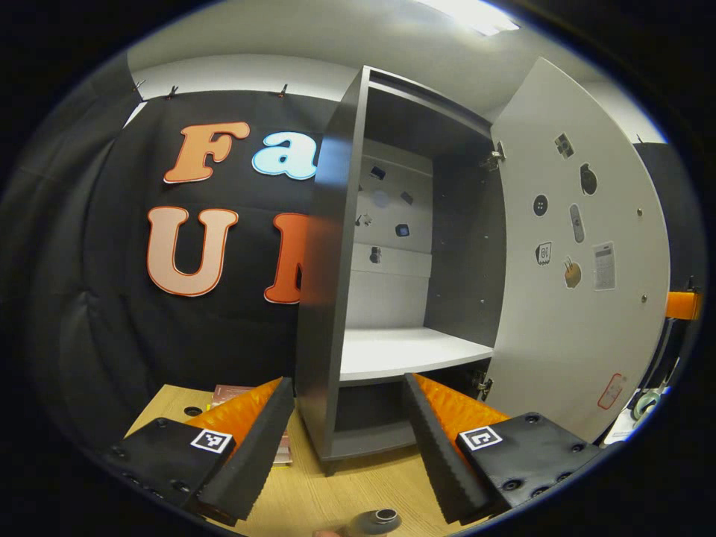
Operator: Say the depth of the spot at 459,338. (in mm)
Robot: It's 513 millimeters away.
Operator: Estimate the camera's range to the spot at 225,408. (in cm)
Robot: Somewhere near 8.9 centimeters.
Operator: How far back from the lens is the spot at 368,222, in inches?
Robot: The spot at 368,222 sits about 24.8 inches away.
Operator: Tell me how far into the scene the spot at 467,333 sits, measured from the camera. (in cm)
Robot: Close to 50.0 centimeters.
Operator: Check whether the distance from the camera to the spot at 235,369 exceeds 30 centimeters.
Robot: Yes.
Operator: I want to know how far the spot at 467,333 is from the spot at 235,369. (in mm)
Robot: About 687 millimeters.
